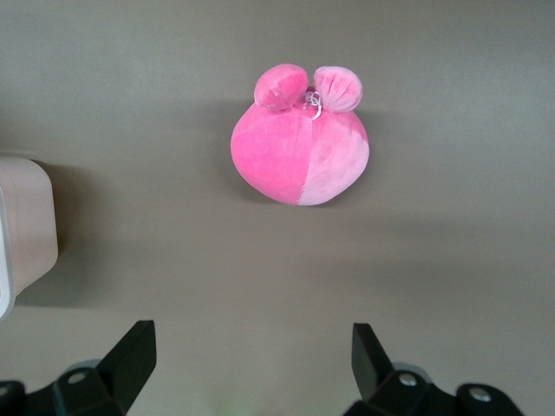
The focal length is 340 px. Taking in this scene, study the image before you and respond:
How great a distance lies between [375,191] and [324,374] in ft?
1.144

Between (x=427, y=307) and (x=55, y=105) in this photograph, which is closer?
(x=55, y=105)

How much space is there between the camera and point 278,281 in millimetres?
573

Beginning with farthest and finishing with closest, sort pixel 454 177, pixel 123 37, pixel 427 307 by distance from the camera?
pixel 427 307
pixel 454 177
pixel 123 37

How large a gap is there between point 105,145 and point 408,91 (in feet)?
1.566

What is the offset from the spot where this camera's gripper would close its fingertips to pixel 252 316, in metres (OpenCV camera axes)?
(-0.036, 0.129, 0.424)

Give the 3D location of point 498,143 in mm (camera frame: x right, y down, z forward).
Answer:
(342, -103, 521)

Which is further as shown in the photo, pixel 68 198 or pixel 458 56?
pixel 68 198

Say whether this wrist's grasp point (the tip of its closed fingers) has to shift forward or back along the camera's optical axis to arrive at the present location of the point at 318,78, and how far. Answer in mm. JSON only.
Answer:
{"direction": "forward", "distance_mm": 177}

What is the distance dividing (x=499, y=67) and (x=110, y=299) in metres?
0.731

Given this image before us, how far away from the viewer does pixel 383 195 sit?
540mm

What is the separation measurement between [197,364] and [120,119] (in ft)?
1.459

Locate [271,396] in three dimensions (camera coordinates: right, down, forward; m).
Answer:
(-0.015, 0.351, 0.624)

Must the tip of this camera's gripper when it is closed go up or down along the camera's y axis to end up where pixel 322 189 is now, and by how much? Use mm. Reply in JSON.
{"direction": "up", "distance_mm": 85}

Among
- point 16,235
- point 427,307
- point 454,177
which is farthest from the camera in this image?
point 427,307

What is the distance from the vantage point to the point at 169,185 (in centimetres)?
53.9

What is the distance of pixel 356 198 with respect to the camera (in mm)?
542

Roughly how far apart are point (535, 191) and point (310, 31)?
43.8 cm

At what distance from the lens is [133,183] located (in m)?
0.539

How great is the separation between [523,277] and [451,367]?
203 millimetres

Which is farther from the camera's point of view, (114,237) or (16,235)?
(114,237)

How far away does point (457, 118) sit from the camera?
0.513m

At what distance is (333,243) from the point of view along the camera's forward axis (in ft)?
1.831

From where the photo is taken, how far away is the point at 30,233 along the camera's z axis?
0.472 m

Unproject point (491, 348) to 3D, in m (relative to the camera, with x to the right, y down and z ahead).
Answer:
(0.381, 0.251, 0.598)

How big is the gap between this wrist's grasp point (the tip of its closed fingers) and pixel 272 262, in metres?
0.403

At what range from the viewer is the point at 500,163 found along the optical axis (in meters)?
0.527
